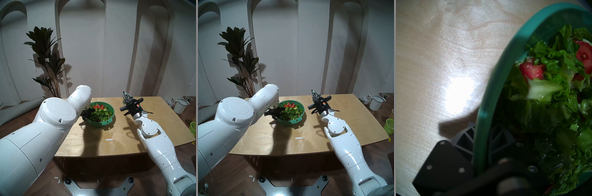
Less than 9 cm between the lens and the round deep green plastic bowl at (482, 116)?
=> Yes
What's the distance to the point at (433, 132) from the camera position?
=> 11.9 cm
Is the point at (397, 70) in excess of 20 cm from the lens?
=> No
what depth is the point at (553, 65) at
=> 8.4 cm
What distance is the point at (560, 90) from the camera at?
=> 8.4 cm
Report the depth value at the point at (422, 92).
=> 11.2 cm
Say the depth of the point at (449, 95).
=> 11.7 cm
